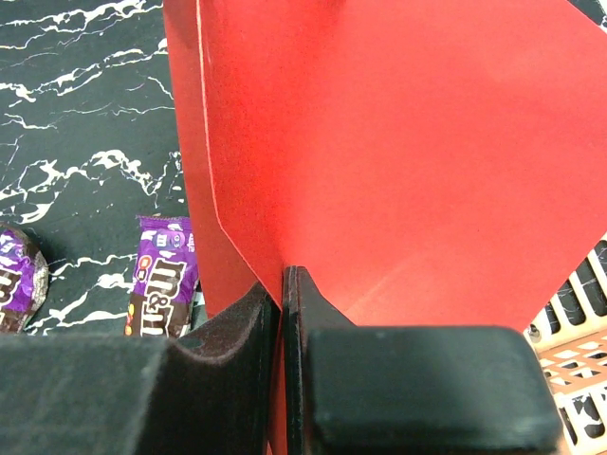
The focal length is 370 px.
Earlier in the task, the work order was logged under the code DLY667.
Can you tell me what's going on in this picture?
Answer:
Dark gripper fingers are at the edge of a large red folded item above a dark marbled surface, with purple candy packets on the left and part of a slotted plastic basket on the right.
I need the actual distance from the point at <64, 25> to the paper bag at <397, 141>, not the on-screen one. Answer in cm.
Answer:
The distance is about 34.5 cm.
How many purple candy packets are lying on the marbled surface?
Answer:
Two
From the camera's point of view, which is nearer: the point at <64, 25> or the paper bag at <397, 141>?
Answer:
Pretty sure it's the paper bag at <397, 141>.
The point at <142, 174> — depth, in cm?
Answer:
32.0 cm or so.
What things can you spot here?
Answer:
Red folded item, purple candy packets, plastic basket, dark gripper fingers, marbled surface
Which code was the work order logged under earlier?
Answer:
DLY667
